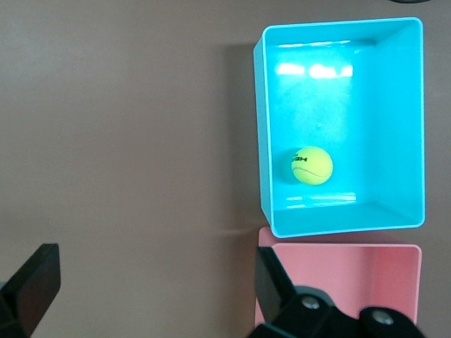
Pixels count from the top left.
Let's figure out how wide the yellow-green tennis ball is. [cm]

6.4

Give me the depth of the blue bin at pixel x=340, y=84. [cm]

59.3

How far does the pink bin at pixel x=363, y=268 lie from the point of view of this shot (cm)?

60.7

What's the as-the-crow-flies distance from the pink bin at pixel x=363, y=268 to the blue bin at pixel x=340, y=84 (cm)?

34.1

